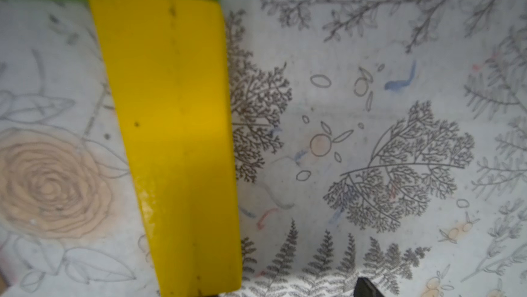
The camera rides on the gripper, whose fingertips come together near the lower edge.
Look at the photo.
Measure the sideways offset of the long yellow block located at 160,35 from the jaws. In cm, please.
Left by 3.3 cm.
Quick one: in the hand's frame, is the long yellow block located at 160,35 up or down from the tool line, and how far, in cm?
Up by 9.4 cm.
